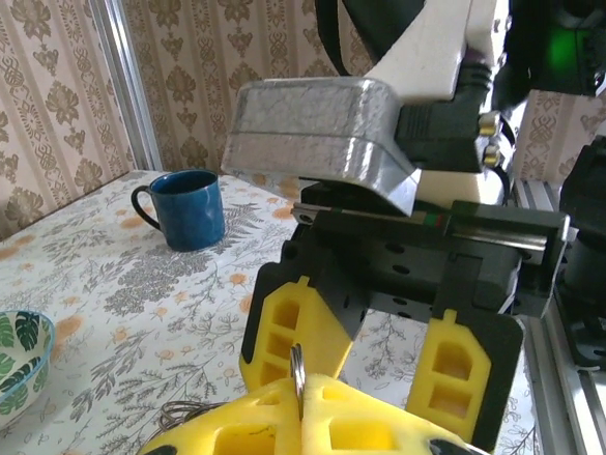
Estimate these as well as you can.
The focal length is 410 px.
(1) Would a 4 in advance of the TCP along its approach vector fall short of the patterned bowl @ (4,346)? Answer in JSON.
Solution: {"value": true}
